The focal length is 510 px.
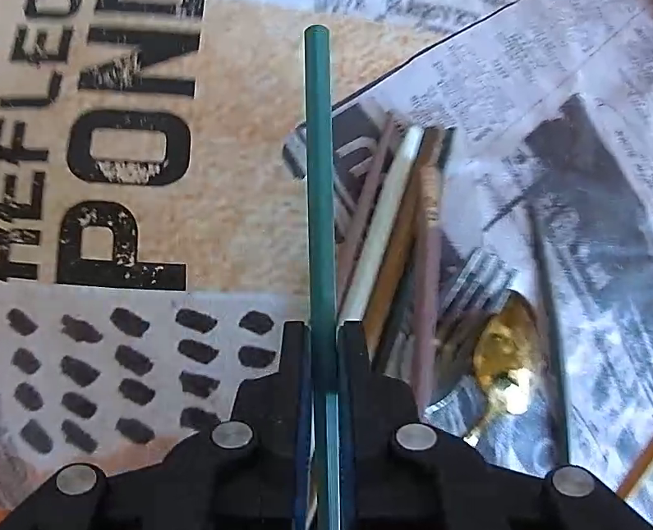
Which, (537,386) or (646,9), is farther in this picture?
(646,9)

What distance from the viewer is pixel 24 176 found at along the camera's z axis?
0.140m

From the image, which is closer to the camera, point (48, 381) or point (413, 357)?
point (48, 381)

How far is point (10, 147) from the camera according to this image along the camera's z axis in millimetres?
139

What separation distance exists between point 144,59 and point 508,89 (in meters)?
0.154

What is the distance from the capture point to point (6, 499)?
4.86 inches

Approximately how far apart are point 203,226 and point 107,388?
60 mm

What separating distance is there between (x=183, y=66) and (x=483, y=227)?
12.6 centimetres

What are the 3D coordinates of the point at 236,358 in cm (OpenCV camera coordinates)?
(-2.8, 2.9, 15.4)

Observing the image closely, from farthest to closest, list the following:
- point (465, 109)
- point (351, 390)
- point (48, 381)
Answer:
point (465, 109) → point (48, 381) → point (351, 390)

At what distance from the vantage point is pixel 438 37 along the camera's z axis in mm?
197

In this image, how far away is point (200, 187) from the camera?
0.519 ft

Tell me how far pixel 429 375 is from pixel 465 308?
28 mm

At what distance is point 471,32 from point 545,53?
0.046 meters

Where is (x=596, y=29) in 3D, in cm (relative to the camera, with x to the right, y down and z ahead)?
(15.7, -13.2, 23.8)

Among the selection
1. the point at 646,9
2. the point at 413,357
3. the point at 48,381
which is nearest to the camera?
the point at 48,381

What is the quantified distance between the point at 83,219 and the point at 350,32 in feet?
0.403

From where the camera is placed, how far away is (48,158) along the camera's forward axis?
0.470 ft

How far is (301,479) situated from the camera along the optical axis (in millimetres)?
79

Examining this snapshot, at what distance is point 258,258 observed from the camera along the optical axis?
6.33 inches

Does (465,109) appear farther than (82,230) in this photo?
Yes

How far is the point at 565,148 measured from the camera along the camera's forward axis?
20.9cm

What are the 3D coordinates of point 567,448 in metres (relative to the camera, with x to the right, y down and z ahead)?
(0.101, 0.080, 0.187)
